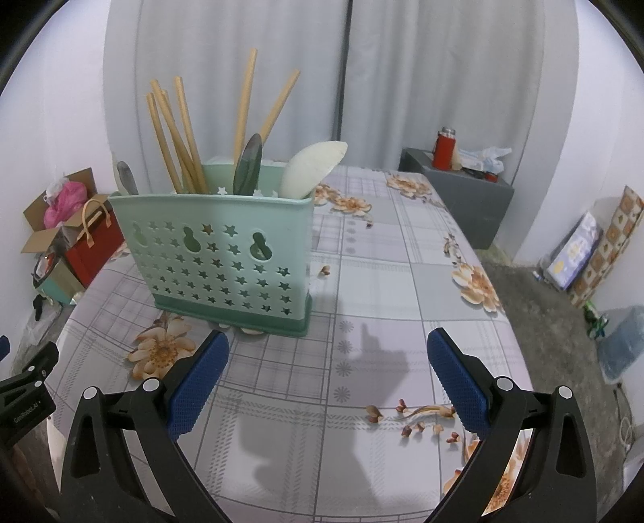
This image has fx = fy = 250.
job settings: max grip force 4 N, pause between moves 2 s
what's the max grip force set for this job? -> the max grip force is 4 N.
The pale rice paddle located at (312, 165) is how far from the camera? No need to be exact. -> 14 cm.
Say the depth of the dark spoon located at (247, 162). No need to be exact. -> 15 cm.
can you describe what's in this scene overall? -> a table with a plaid and floral cover holds a mint-green plastic holder full of wooden chopsticks and spoon-like utensils. two black gripper fingers with blue pads reach in from the bottom of the view. behind the table are grey curtains, a low grey cabinet with a red bottle on it, and some boxes and bags off to the left.
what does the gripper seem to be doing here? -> it looks like it's working with the utensils in the holder, either putting them in or taking them out, though a single photo can't settle which.
